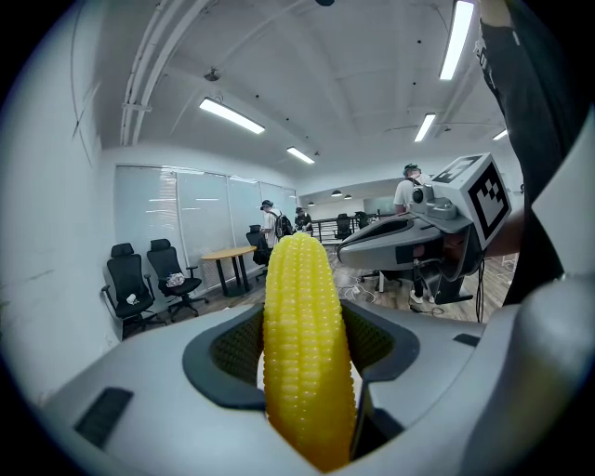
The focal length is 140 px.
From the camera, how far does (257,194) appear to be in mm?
3614

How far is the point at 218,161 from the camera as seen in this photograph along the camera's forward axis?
259.3 cm

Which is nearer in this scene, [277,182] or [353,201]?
[277,182]

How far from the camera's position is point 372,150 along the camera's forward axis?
393.0 cm

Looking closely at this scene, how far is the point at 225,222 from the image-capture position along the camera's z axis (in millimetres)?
2780

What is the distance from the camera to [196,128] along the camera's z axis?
2.030 meters

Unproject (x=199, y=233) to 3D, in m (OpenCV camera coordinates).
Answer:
(-1.865, -0.042, 2.294)

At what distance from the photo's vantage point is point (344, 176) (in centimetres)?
457.1

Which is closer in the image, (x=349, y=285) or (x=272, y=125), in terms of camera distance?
(x=349, y=285)

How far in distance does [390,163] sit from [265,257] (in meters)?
4.743

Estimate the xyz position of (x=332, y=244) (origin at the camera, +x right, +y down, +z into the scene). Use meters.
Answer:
(1.267, 0.342, 5.291)

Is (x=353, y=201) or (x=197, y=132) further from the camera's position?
(x=353, y=201)

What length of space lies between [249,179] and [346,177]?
3216 mm

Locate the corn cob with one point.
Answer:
(306, 353)

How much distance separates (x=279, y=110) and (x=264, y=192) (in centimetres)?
215.9

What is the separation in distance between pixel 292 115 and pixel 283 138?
732mm

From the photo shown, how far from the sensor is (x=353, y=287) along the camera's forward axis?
200.4cm

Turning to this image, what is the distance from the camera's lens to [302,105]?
2452mm
